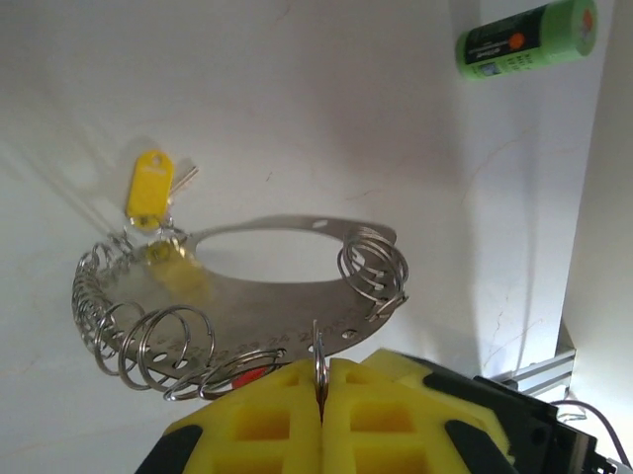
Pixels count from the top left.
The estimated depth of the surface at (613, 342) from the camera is 25.2 in.
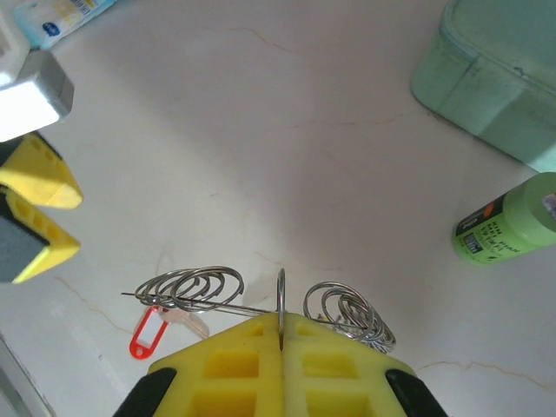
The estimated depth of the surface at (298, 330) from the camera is 3.2 in.
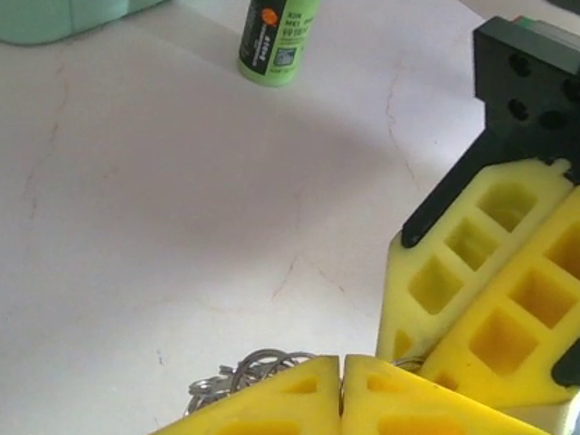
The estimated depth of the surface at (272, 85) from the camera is 17.7 in.
